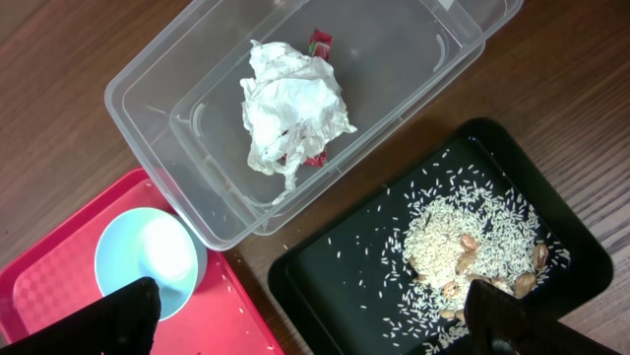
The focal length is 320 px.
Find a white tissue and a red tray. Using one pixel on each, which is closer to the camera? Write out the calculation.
White tissue: pixel (293, 105), depth: about 31.2 cm
Red tray: pixel (49, 287), depth: about 40.0 cm
Compare the depths: 31.2 < 40.0
Closer to the camera: white tissue
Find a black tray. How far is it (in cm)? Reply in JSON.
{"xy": [320, 296], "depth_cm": 34.9}
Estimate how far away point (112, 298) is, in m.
0.08
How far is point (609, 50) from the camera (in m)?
0.32
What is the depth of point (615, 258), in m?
0.31
